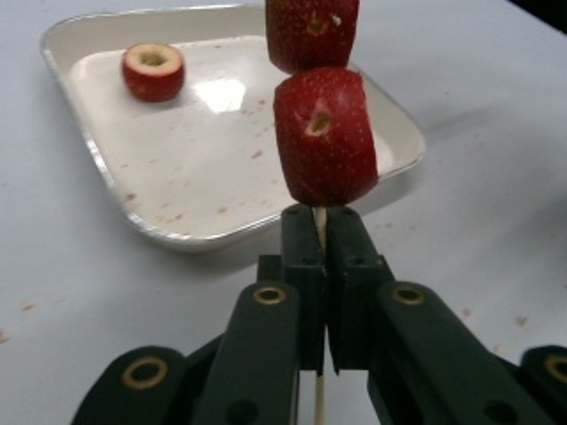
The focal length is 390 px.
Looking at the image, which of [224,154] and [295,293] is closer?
[295,293]

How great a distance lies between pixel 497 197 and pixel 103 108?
205mm

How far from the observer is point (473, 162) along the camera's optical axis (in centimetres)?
22.3

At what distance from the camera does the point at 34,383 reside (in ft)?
0.351

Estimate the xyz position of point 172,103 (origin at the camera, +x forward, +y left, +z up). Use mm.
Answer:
(189, 55, 54)

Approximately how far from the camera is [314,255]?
8.0 cm

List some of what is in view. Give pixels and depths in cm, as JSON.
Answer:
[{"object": "thin wooden skewer", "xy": [321, 220], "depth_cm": 9.3}]

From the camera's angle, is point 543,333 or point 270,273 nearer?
point 270,273

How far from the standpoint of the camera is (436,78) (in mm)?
278

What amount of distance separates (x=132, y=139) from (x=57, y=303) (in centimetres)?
7.8

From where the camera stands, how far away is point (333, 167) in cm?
8.1

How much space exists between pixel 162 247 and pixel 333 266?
0.083 m

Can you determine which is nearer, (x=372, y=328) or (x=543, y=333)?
(x=372, y=328)

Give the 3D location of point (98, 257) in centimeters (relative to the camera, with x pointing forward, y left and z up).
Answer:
(13.5, 6.6, -1.6)

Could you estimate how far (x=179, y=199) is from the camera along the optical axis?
15.5 centimetres

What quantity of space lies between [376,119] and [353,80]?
141 mm

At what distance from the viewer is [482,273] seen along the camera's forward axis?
0.171 m

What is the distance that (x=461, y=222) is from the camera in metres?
0.189
